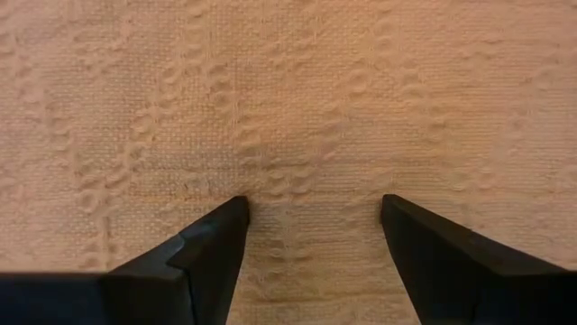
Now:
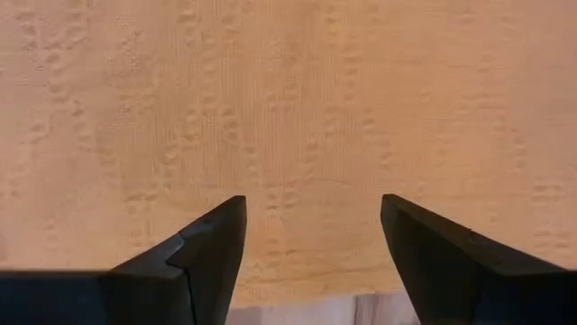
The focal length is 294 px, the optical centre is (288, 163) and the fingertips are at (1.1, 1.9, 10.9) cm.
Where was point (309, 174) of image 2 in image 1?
[328, 151]
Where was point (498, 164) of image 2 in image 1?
out of view
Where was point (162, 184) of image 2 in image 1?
[127, 167]
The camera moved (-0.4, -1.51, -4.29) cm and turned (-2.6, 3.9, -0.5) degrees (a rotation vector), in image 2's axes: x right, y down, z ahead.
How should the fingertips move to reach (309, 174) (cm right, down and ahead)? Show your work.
Same point in image 1: (328, 151)
Lens distortion: small
With the camera's turn undone = (328, 151) rotated by (2.6, -3.9, 0.5) degrees = (308, 138)
Shift in y = 138 - 174 = -36 px
Pixels from centre = 138 - 163 = -25 px
Depth = (focal length · move down - pixels from centre · move ahead) / shift = (294 · (-1.51) - (-25) · (-4.29)) / (-36) = (-443.94 - 107.25) / (-36) = -551.19 / (-36) = 15.3 cm
Right of the camera = (x - centre x) · depth / focal length = (309 - 288) · 15.3 / 294 = 1.1 cm
Down from the camera = (y - centre y) · depth / focal length = (174 - 163) · 15.3 / 294 = 0.6 cm
From the fingertips = (right, down, depth) - fingertips = (1.1, 0.6, 15.3) - (1.1, 1.9, 10.9) = (0.0, -1.3, 4.4) cm
Would the fingertips close on that exact spot? no
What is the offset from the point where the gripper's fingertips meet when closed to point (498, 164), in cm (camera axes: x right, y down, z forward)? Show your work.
Same point in image 1: out of view, so can't triangulate
Depth ≈ 16.5 cm
Right of the camera = (x - centre x) · depth / focal length = (498 - 288) · 16.5 / 294 = 11.8 cm
Down from the camera = (y - centre y) · depth / focal length = (164 - 163) · 16.5 / 294 = 0.1 cm
From the fingertips = (right, down, depth) - fingertips = (11.8, 0.1, 16.5) - (1.1, 1.9, 10.9) = (10.7, -1.8, 5.6) cm
Would the fingertips close on that exact spot? no
